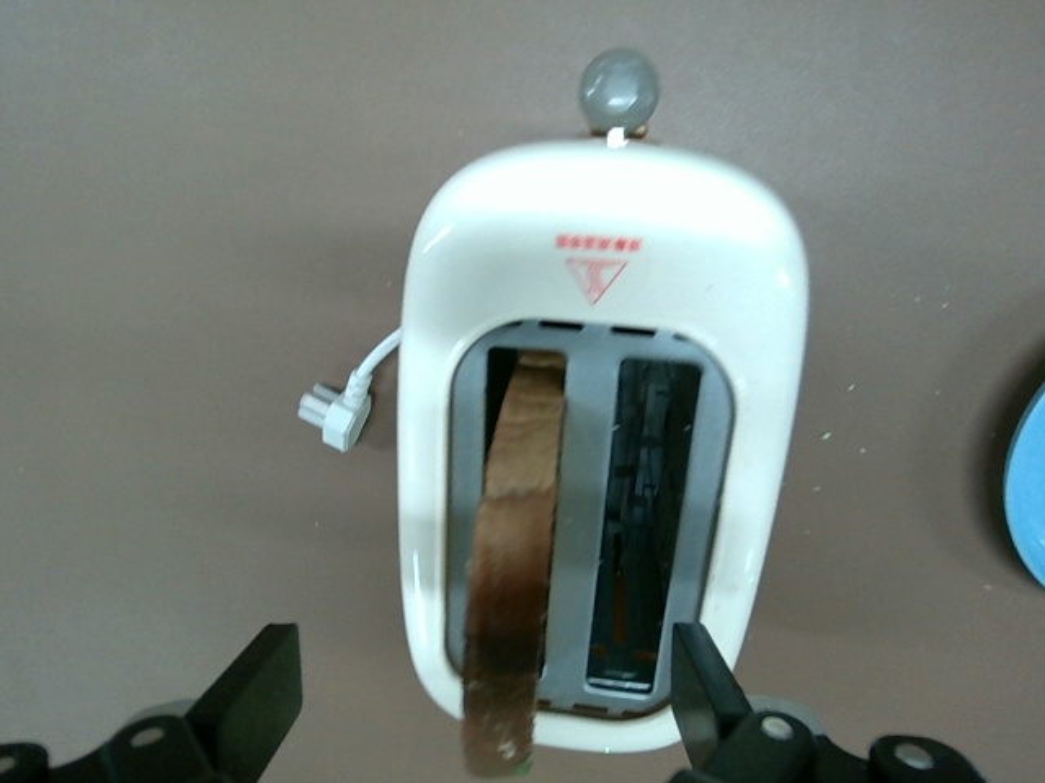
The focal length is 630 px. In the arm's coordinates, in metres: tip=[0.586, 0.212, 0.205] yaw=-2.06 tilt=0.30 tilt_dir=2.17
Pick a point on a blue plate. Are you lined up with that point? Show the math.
Blue plate: at (1021, 517)
Spot straight below the gripper: (488, 637)
Gap right in the image ≈ 0.250 m
Gap up in the image ≈ -0.068 m (measured in the arm's xy plane; from this camera angle, the point appears above the landing spot)
Image right, in the arm's axes = (cos(yaw), sin(yaw)) = (cos(-2.06), sin(-2.06)) = (-0.470, -0.883)
Image up, in the arm's axes = (-sin(yaw), cos(yaw)) = (0.883, -0.470)
Move = gap right × image right + gap up × image up = 0.250 × (-0.470, -0.883) + (-0.068) × (0.883, -0.470) = (-0.178, -0.189) m
Goal = tip + move = (0.586, 0.212) + (-0.178, -0.189) = (0.408, 0.023) m
Distance to move = √((-0.178)² + (-0.189)²) = 0.260 m
Lined up (within 0.02 m)? 0.260 ≥ 0.02, so no
